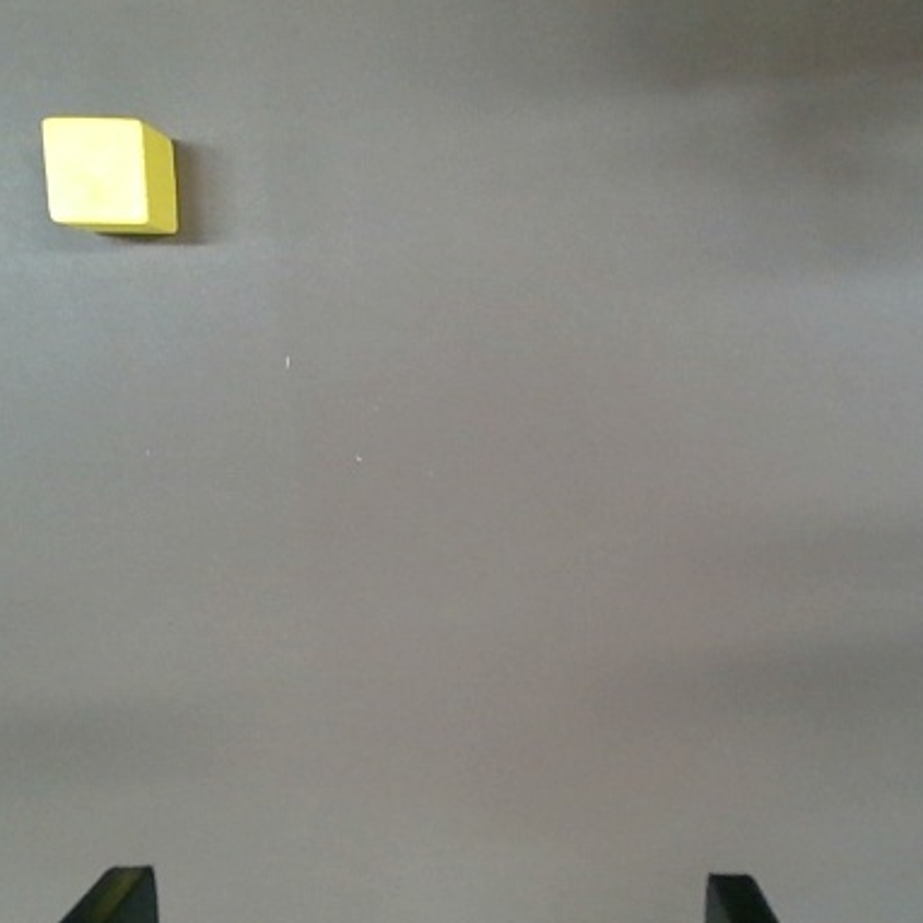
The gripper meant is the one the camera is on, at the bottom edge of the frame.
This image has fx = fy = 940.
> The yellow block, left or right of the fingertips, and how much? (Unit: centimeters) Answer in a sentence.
The arm's lateral step to align the jaws with the yellow block is 18.1 centimeters left.
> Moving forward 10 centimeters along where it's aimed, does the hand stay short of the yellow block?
Yes.
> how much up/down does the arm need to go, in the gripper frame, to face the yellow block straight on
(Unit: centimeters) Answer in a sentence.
Viewed through the wrist-mounted camera, the yellow block is displaced vertically from the gripper's boresight by 21.9 centimeters up.
